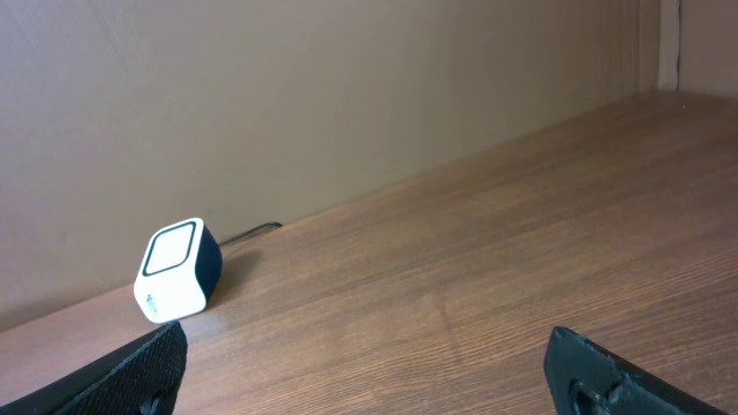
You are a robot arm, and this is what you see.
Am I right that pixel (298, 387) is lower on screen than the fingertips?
Yes.

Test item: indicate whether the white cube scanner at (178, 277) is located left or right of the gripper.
Left.

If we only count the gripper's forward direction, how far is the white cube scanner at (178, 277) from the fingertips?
31.5 centimeters in the pointing direction.

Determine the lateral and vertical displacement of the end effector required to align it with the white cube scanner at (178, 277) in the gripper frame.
Move the gripper 23.8 centimeters to the left and 20.4 centimeters down.

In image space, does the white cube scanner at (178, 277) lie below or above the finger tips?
In the image, the white cube scanner at (178, 277) is above the finger tips.

